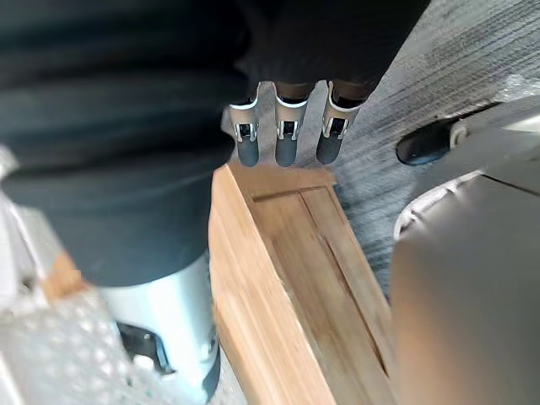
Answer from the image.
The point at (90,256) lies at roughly 7 cm from the camera.
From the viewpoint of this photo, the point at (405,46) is 52 cm away.
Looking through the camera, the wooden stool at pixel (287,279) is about 25 cm away.
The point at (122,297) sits 8 cm from the camera.
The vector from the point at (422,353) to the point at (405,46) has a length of 61 cm.
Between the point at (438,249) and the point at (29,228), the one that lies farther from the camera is the point at (29,228).
